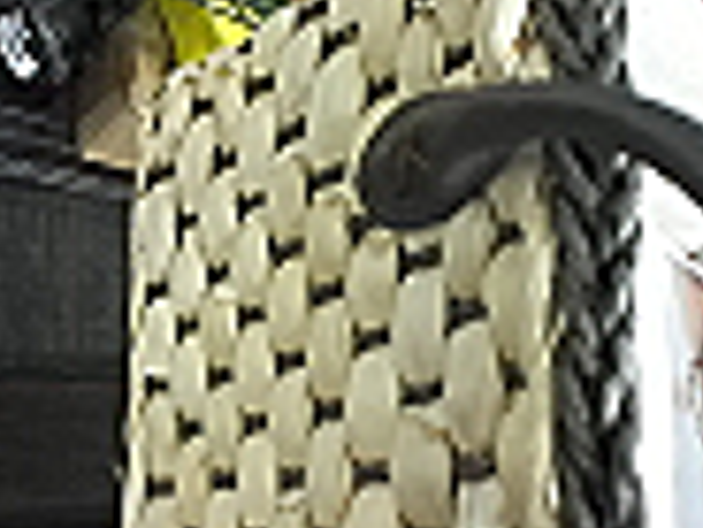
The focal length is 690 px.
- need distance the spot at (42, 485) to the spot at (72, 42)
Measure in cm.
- approximately 69.7 cm
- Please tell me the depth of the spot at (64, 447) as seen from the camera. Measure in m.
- approximately 0.990 m
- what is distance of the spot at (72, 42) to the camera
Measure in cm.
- approximately 119.3 cm
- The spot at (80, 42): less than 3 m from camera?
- yes
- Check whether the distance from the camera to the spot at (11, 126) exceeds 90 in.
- no
